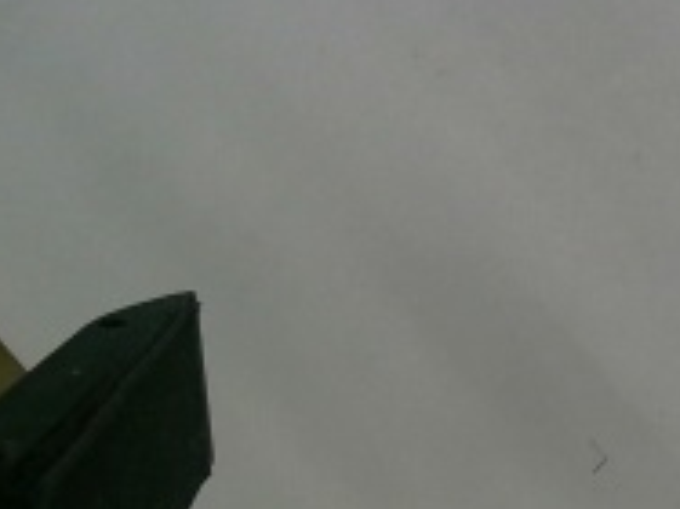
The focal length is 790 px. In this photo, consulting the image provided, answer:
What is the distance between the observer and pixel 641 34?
0.209 m

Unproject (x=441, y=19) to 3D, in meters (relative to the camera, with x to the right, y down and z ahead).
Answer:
(0.029, -0.065, 0.221)

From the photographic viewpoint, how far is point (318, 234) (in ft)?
0.734

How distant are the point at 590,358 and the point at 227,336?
0.330ft

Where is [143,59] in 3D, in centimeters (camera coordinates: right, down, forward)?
(-5.4, -5.5, 23.8)

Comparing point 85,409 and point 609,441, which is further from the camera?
point 609,441

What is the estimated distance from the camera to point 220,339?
0.228m

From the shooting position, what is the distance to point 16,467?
67 mm

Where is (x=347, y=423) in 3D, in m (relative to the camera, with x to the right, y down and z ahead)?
(0.003, 0.047, 0.218)

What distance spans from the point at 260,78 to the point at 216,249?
5.0cm

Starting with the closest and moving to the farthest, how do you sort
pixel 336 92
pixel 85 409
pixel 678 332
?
pixel 85 409 → pixel 678 332 → pixel 336 92

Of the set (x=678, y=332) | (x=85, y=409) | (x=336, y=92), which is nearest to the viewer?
(x=85, y=409)

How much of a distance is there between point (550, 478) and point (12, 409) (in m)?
0.163

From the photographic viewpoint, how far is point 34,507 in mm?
65

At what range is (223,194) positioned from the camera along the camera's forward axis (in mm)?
230

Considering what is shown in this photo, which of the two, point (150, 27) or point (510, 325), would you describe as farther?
point (150, 27)

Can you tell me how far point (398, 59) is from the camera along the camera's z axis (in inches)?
8.76

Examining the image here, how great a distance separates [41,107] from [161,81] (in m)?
0.036

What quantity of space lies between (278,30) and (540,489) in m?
0.147

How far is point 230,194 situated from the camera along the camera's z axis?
0.754 feet

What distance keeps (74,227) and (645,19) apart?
0.170 meters

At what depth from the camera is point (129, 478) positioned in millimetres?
80

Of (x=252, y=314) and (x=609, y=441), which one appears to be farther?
(x=252, y=314)
